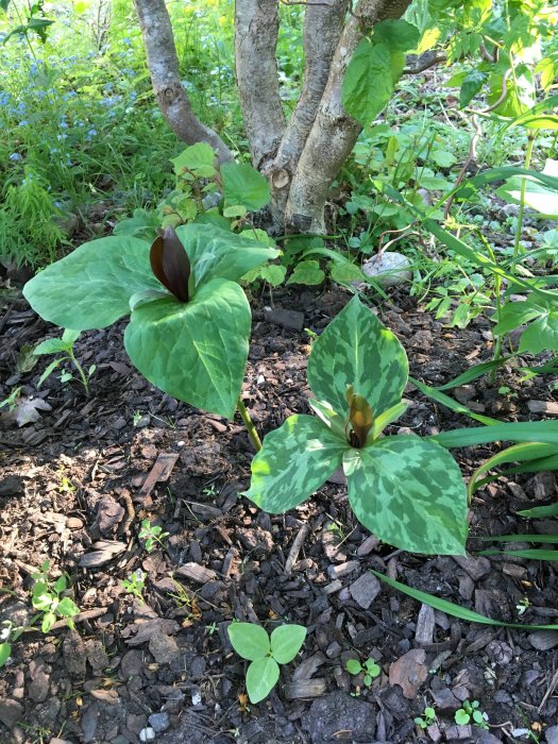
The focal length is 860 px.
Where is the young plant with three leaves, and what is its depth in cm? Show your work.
Position in the image: (357, 444)
Endpoints: (313, 344), (427, 553)
Size in pixels = √((427 − 313)² + (553 − 344)²) = 238 px
Real size ≈ 23.5 cm
Distance from the camera = focal length × real size ÷ size in pixels = 860 × 23.5 ÷ 238 = 84.9 cm
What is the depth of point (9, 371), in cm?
125.8
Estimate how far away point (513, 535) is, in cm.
94.9
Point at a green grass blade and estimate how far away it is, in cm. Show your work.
Position in the image: (451, 403)
Endpoints: (409, 381), (493, 425)
Size in pixels = √((493 − 409)² + (425 − 381)²) = 95 px
Real size ≈ 11.4 cm
Distance from the camera = focal length × real size ÷ size in pixels = 860 × 11.4 ÷ 95 = 103.2 cm
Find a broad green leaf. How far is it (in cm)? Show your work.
Position in the image: (193, 345)
Endpoints: (144, 303), (241, 386)
Size in pixels = √((241 − 144)² + (386 − 303)²) = 128 px
Real size ≈ 11.3 cm
Distance from the camera = focal length × real size ÷ size in pixels = 860 × 11.3 ÷ 128 = 75.9 cm
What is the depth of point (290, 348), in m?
1.205
